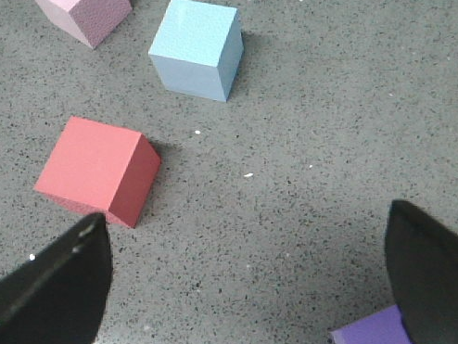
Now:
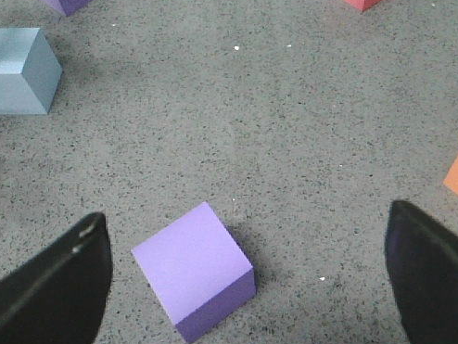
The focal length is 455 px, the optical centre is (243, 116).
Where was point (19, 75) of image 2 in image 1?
[215, 68]
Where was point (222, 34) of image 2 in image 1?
[431, 36]
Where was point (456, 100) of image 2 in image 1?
out of view
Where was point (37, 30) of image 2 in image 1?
[234, 11]
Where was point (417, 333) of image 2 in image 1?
on the gripper
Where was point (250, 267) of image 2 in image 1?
out of view
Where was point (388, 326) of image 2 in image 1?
out of view
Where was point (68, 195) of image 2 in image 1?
[245, 207]
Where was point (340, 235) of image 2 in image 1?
out of view
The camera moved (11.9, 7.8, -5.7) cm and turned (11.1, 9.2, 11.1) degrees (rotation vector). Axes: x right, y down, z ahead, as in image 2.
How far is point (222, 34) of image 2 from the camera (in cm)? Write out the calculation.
Same point in image 1: (431, 36)
Lens distortion: small
Without the rotation = (431, 36) rotated by (-11.1, -9.2, -11.1) degrees = (338, 101)
Disparity in x = 338 - 222 = 116 px
Pixels from centre = 338 - 243 = 95 px
Depth = (focal length * move right - pixels from centre * move ahead) / disparity = (455 * 11.9 - 95 * (-5.7)) / 116 = (5414.5 - (-541.5)) / 116 = 5956 / 116 = 51.3 cm
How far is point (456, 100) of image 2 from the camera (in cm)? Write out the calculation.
Same point in image 1: out of view, so can't triangulate
Depth ≈ 44.8 cm
